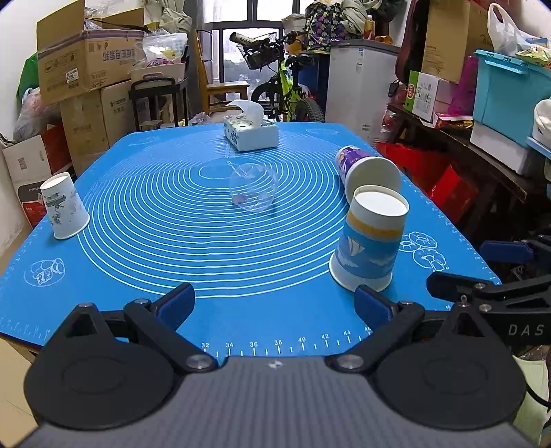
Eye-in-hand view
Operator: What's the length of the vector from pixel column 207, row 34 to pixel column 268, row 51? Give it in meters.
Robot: 1.350m
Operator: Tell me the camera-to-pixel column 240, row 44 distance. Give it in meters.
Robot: 1.334m
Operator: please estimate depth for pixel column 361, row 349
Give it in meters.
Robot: 0.065m
